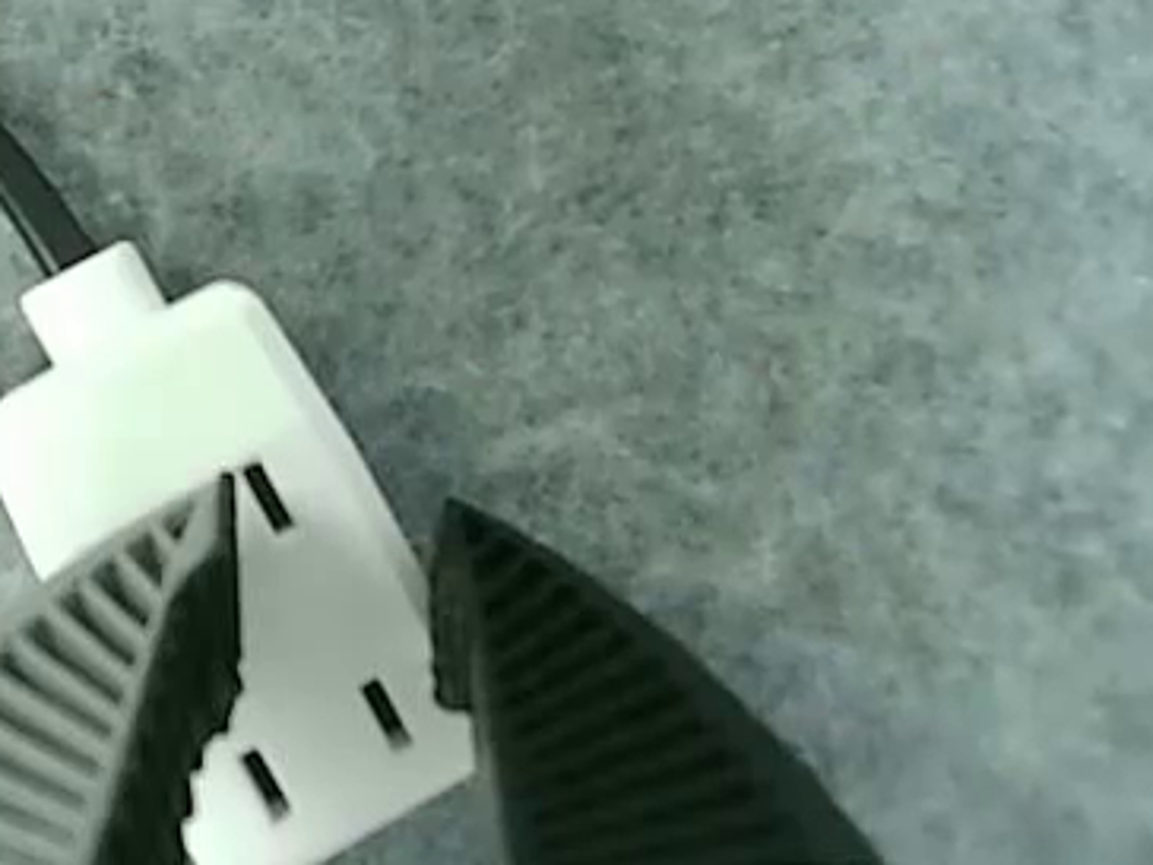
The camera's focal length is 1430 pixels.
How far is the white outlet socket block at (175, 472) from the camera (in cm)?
12.8
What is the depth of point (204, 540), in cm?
11.5
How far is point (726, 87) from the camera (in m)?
0.15
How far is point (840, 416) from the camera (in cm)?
15.0
